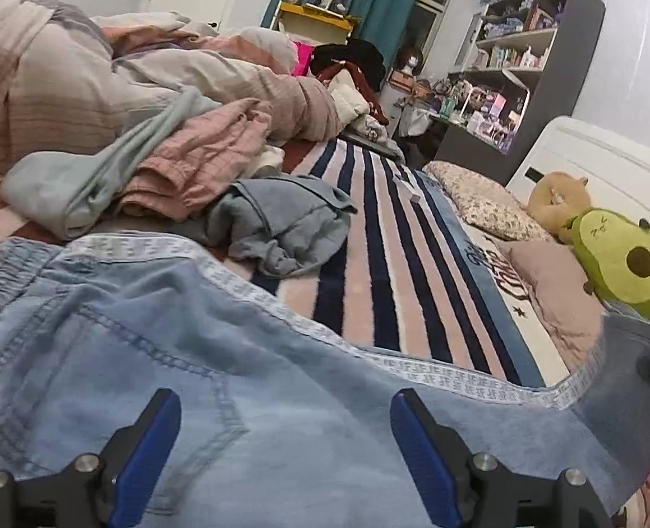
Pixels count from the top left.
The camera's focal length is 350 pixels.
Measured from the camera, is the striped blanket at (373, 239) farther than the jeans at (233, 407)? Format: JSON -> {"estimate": true}
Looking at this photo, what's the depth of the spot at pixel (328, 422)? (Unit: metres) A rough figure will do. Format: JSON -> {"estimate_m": 0.19}
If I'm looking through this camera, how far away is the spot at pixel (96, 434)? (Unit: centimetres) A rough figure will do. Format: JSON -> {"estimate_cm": 13}
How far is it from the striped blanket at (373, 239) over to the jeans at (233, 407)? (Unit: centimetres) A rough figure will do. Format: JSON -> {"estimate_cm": 45}
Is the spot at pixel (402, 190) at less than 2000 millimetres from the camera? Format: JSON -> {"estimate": true}
